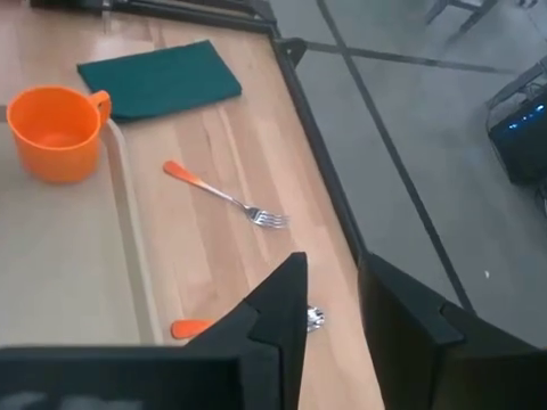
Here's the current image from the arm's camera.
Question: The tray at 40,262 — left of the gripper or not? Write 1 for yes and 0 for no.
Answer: 1

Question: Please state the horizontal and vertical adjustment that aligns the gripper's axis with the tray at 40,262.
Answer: Left 308 millimeters, down 157 millimeters.

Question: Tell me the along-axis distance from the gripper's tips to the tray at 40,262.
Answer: 273 millimeters.

